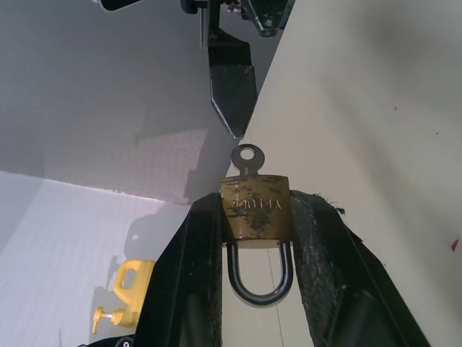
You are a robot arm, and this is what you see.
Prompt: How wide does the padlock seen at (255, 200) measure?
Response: I'd estimate 0.022 m.

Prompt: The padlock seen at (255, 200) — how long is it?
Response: Somewhere around 0.058 m.

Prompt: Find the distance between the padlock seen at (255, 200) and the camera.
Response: It's about 0.093 m away.

